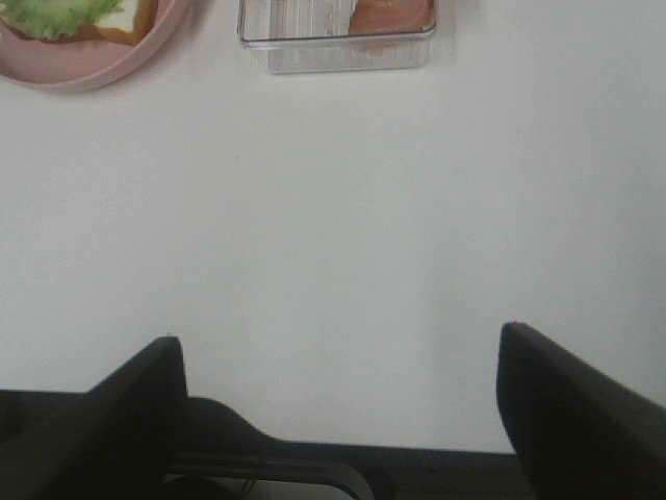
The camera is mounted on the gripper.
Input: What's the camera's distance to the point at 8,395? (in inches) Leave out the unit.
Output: 15
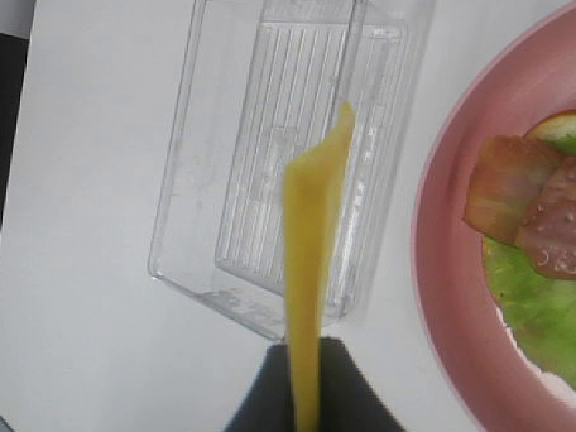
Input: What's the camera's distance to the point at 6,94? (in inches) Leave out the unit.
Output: 35
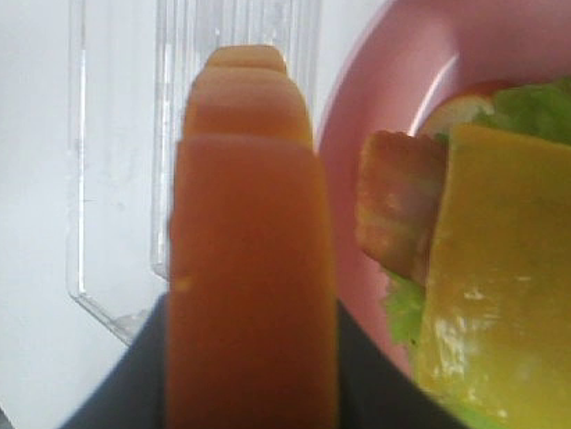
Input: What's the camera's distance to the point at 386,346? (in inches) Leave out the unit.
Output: 10
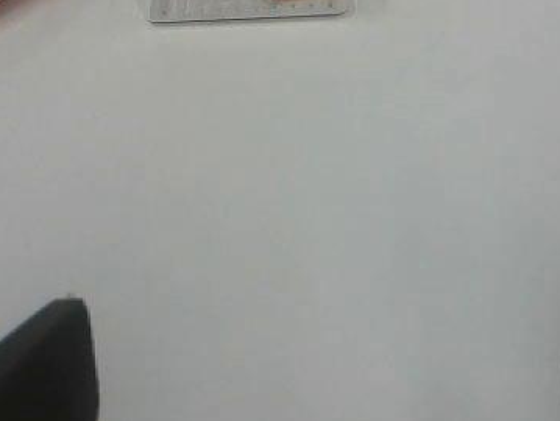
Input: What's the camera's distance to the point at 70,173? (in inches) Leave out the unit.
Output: 16
